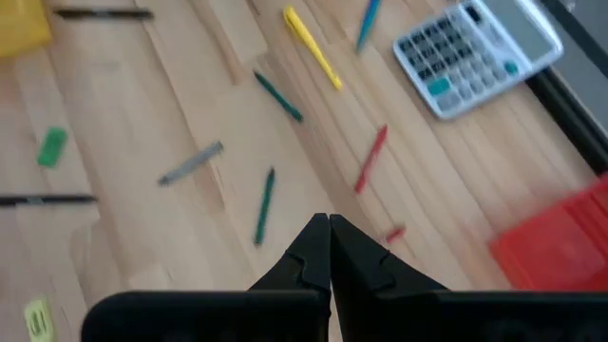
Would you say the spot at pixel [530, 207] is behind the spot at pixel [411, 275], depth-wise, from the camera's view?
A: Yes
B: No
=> A
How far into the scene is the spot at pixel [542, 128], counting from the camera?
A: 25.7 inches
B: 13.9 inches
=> B
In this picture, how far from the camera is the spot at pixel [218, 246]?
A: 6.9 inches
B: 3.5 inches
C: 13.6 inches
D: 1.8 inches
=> C
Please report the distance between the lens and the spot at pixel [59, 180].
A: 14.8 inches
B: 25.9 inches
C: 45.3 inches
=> A
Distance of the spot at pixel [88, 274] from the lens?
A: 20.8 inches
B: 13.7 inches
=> B
